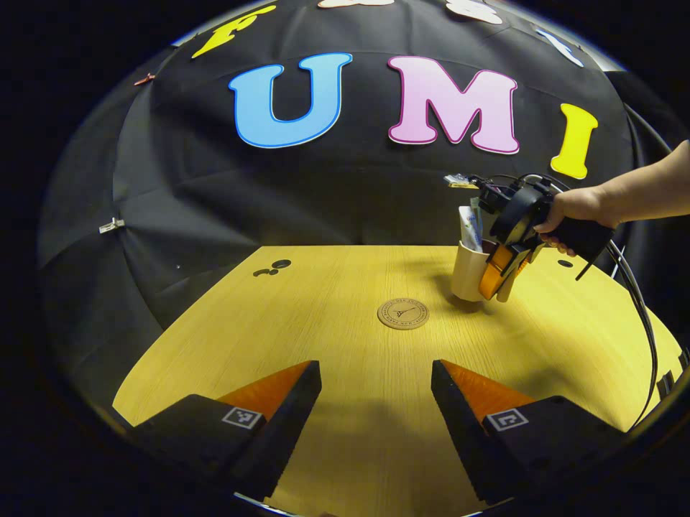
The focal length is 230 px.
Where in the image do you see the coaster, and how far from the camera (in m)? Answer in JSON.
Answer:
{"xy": [402, 313], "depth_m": 0.360}

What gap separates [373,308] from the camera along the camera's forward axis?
383 mm

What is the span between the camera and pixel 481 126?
0.422 m

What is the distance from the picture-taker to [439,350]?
271 millimetres

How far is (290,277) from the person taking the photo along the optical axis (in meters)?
0.515

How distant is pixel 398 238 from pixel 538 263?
0.423 metres

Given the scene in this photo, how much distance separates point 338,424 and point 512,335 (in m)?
0.282

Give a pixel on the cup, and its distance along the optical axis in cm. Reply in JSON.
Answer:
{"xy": [468, 271], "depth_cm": 33.0}

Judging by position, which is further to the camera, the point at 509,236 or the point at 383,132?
the point at 383,132

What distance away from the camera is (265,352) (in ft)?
0.987

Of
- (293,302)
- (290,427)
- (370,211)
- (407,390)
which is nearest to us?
(290,427)

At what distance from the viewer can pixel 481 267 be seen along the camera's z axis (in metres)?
0.314

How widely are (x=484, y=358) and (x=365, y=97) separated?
631mm

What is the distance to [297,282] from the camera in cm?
49.1

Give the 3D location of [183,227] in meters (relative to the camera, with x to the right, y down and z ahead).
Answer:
(-0.504, -0.111, 0.581)

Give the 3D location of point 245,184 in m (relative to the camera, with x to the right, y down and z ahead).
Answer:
(-0.280, -0.228, 0.567)

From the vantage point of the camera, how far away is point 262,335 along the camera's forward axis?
336mm

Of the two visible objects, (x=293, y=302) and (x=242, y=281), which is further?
(x=242, y=281)

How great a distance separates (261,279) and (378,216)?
13.96 inches
